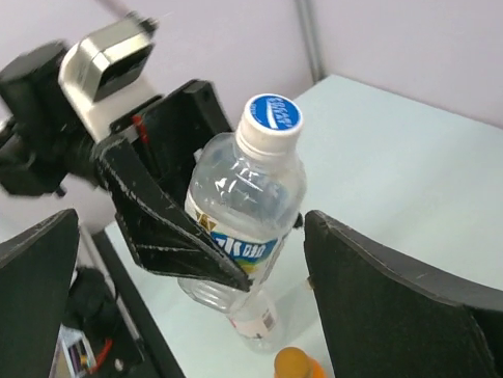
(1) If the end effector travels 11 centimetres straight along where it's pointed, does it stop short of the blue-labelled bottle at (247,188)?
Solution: No
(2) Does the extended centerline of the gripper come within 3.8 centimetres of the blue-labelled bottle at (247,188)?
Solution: No
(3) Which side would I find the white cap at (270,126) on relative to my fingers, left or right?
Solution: Right
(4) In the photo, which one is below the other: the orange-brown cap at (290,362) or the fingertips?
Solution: The orange-brown cap at (290,362)
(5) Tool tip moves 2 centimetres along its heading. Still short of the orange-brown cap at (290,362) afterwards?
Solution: Yes
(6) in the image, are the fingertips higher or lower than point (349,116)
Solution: Lower
